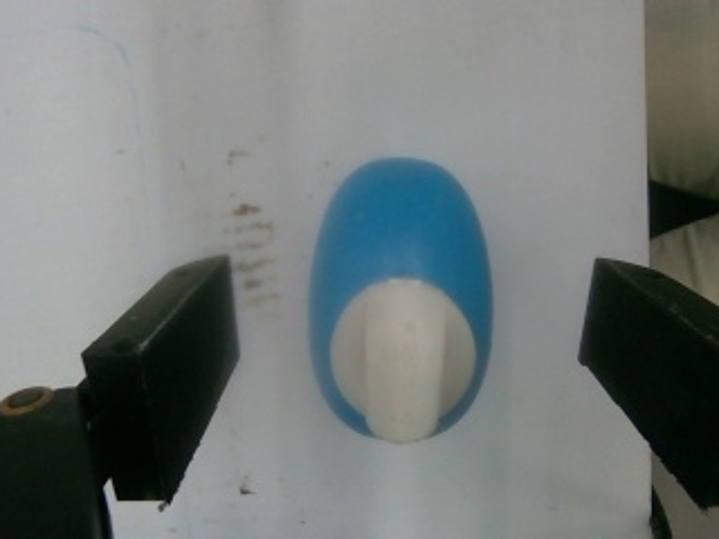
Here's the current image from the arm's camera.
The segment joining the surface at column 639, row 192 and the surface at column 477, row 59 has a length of 122 mm.
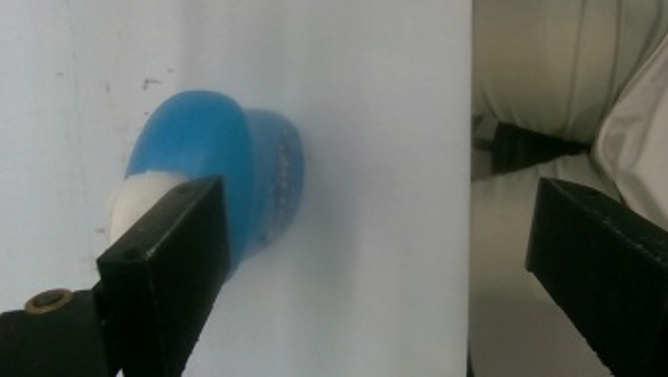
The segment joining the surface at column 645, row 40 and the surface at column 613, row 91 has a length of 53 mm.
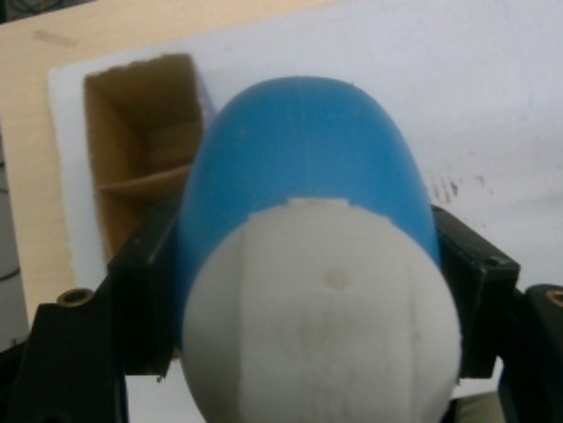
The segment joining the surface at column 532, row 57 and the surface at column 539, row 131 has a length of 92 mm.
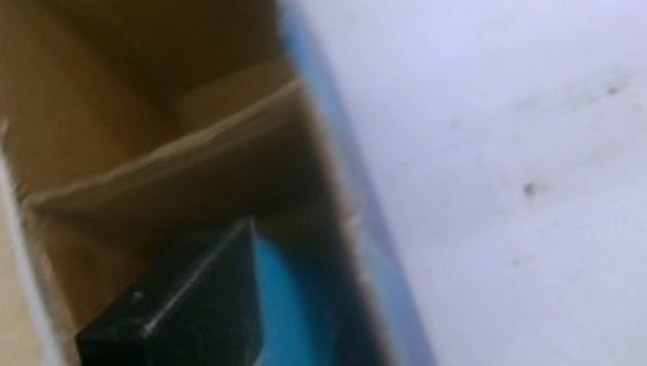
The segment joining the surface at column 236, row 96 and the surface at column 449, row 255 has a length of 158 mm.
